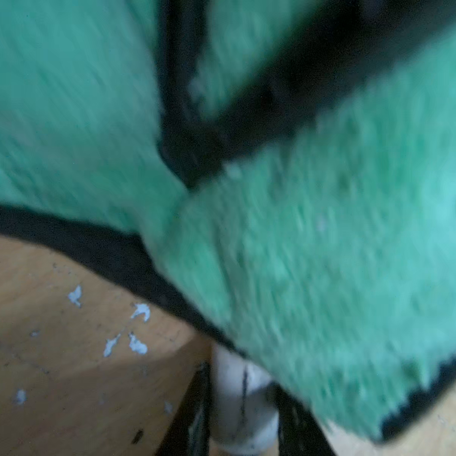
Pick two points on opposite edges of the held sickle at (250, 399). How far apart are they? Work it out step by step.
Actual size ≈ 1.8 cm
Edge pixels: (212, 399), (273, 399)
Size in pixels = 273 − 212 = 61 px
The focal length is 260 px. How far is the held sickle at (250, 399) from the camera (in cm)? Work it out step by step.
Depth = focal length × actual size / size in pixels = 260 × 1.8 / 61 = 7.7 cm
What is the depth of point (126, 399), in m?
0.09
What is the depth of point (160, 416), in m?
0.09
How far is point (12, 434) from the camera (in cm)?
8.9
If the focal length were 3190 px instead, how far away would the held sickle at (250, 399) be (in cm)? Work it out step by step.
Depth = focal length × actual size / size in pixels = 3190 × 1.8 / 61 = 94.1 cm
